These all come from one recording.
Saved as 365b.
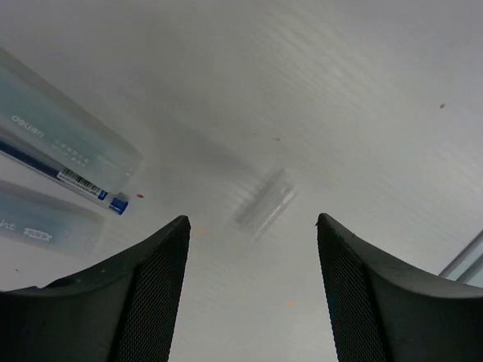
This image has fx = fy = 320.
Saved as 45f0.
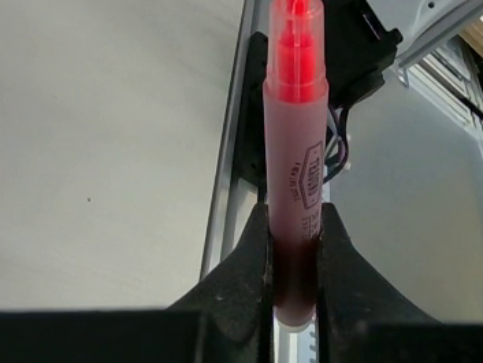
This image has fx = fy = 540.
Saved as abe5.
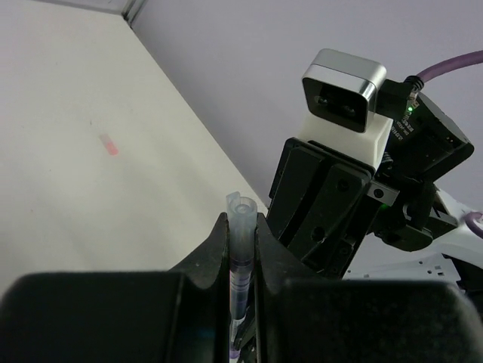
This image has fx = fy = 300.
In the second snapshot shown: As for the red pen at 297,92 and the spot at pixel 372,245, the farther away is the spot at pixel 372,245.
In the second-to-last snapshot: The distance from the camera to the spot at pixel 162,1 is 52 centimetres.
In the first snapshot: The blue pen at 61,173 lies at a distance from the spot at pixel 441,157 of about 21 centimetres.
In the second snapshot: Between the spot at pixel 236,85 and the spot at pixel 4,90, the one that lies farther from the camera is the spot at pixel 236,85.
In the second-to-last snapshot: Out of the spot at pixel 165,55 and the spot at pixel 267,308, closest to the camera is the spot at pixel 267,308.
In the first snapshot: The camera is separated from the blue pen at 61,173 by 17 centimetres.
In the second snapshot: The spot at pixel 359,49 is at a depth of 42 centimetres.
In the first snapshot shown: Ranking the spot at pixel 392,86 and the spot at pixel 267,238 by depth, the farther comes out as the spot at pixel 267,238.
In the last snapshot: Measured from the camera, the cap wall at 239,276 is 14 centimetres away.
